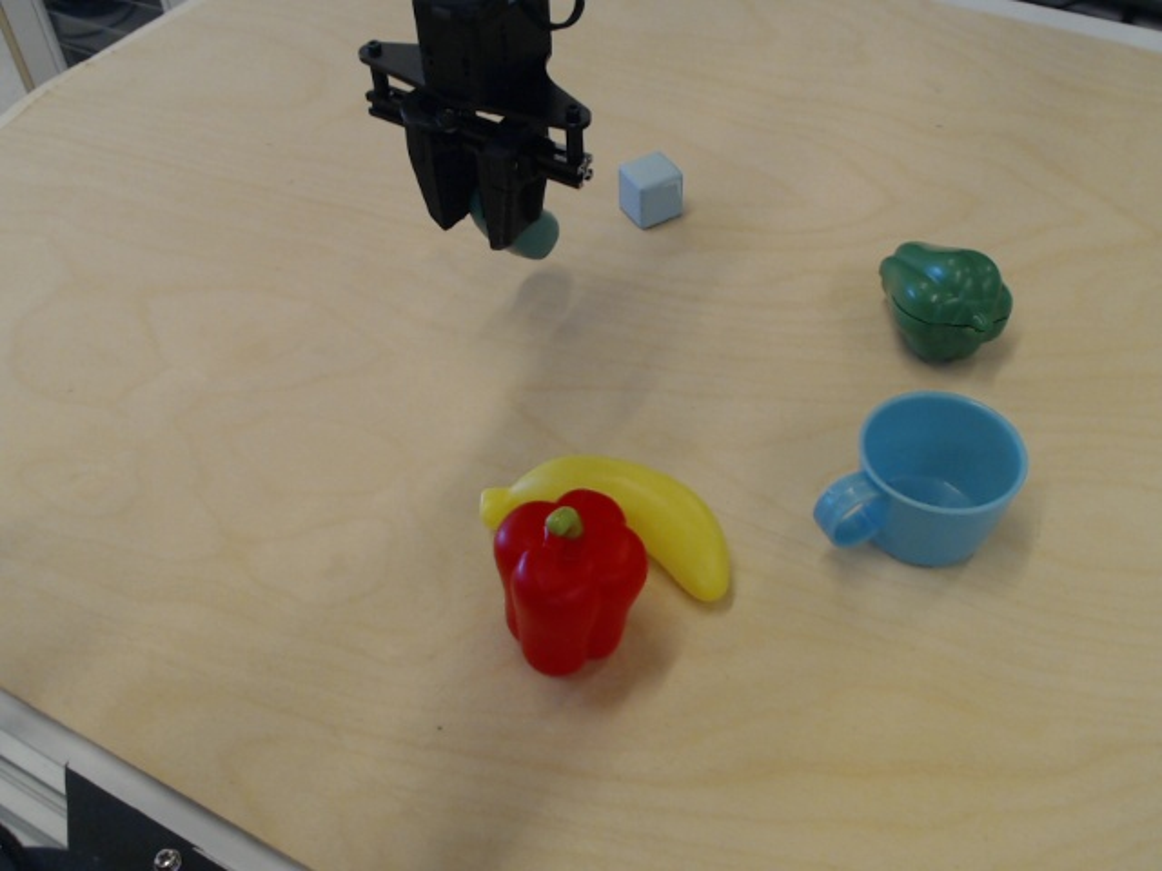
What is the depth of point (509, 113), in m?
0.399
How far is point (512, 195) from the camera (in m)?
0.422
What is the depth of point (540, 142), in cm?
41.8
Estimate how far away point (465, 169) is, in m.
0.457
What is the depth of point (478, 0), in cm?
37.0
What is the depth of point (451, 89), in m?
0.405
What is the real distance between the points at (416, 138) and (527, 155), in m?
0.047
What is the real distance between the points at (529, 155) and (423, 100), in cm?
4.9
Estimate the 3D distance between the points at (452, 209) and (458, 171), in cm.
1.6
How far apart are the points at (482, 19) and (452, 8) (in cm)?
1.4
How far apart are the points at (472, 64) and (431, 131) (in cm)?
4.4
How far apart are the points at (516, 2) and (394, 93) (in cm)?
7.3
